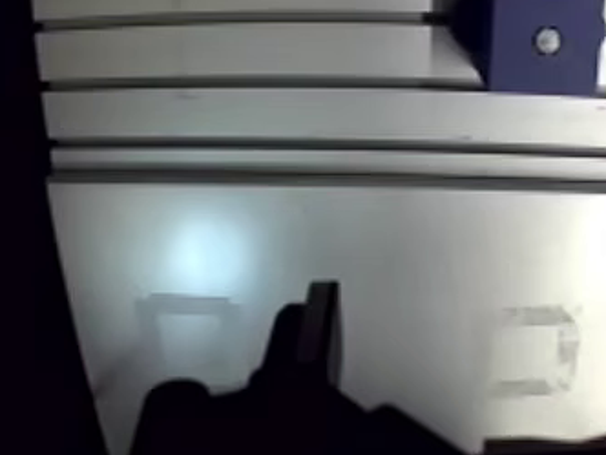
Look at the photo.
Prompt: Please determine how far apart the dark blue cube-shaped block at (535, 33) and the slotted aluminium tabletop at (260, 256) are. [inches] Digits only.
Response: 11.2

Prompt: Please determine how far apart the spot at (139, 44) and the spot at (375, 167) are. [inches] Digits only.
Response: 8.2

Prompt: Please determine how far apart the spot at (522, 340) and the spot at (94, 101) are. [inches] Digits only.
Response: 16.4

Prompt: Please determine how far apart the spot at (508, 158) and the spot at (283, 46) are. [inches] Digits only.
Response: 7.6

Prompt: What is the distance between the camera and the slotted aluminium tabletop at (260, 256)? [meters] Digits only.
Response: 0.579

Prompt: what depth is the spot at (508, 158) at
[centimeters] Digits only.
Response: 53.2

